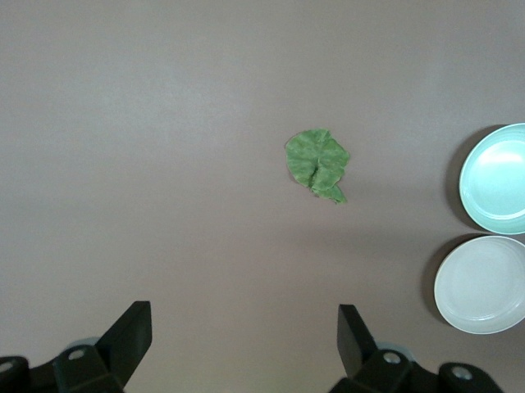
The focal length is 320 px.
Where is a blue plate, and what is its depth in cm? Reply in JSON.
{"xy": [493, 172], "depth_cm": 57.3}
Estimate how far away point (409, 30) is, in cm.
54.3
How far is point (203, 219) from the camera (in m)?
0.61
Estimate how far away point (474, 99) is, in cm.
55.9
